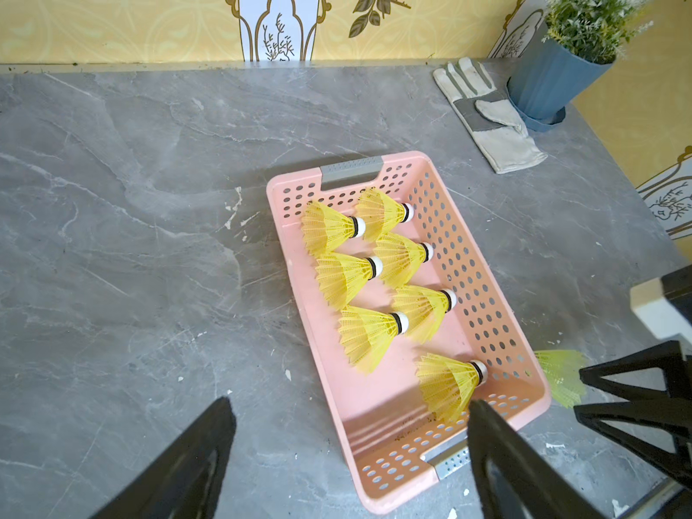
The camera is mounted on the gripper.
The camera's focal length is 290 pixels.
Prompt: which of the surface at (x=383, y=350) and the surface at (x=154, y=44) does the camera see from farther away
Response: The surface at (x=154, y=44).

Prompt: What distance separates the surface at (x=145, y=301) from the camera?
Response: ~31.1 cm.

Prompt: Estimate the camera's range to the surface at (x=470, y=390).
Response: ~32.1 cm.

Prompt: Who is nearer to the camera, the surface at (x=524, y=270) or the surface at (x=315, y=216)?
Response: The surface at (x=315, y=216).

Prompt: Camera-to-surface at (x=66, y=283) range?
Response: ~30.1 cm.

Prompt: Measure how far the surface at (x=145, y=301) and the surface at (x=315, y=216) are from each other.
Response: ~20.4 cm.

